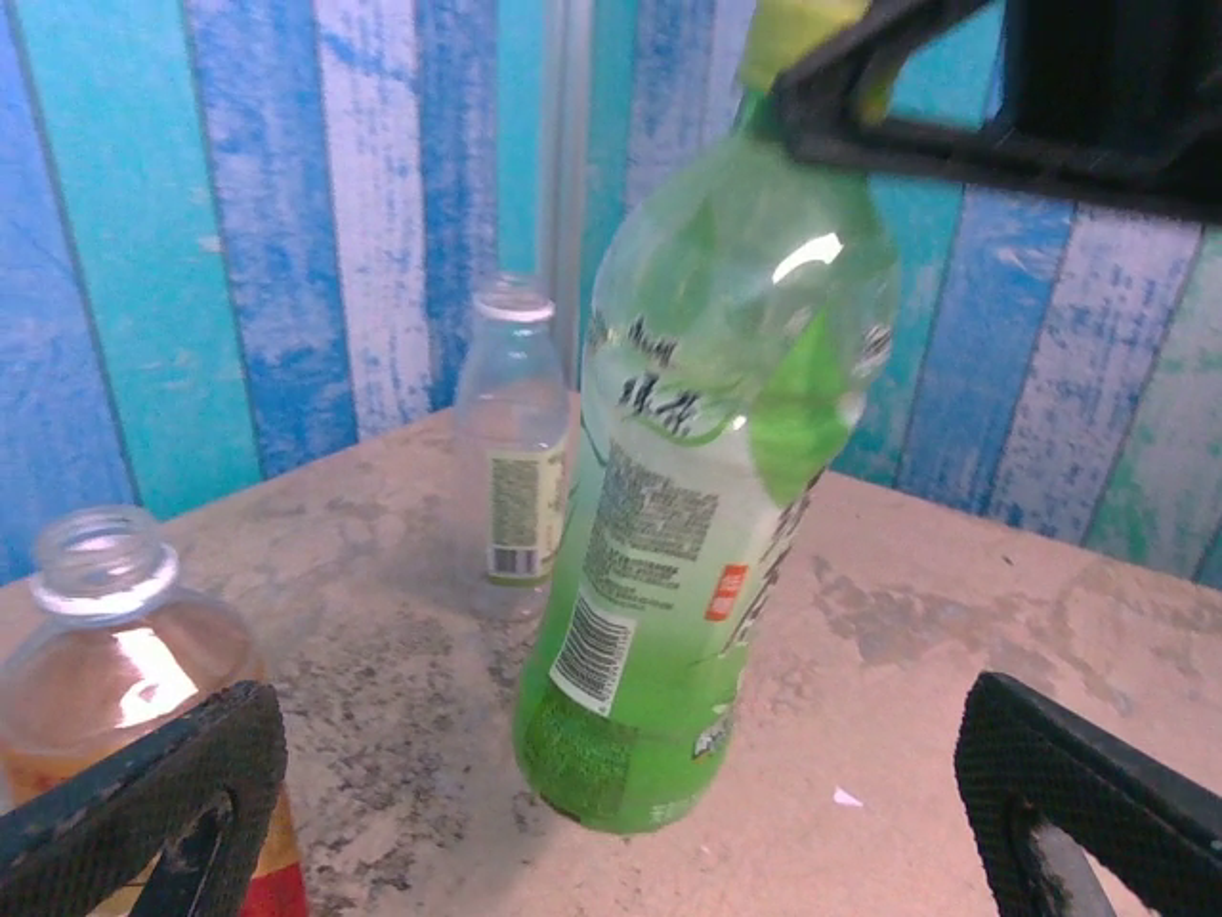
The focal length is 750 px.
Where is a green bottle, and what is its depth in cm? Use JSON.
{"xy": [739, 335], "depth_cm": 14.1}
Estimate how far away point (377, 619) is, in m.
0.443
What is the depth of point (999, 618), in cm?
48.9
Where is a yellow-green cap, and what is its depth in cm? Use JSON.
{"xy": [808, 29], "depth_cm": 13.0}
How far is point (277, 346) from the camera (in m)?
0.581
